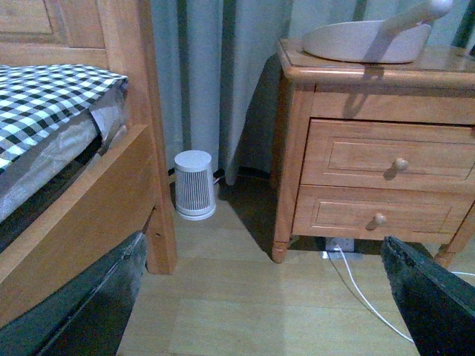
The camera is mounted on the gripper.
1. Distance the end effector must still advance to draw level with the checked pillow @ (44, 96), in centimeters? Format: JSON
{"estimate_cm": 25.6}
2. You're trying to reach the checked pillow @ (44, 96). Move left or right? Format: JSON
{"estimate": "left"}
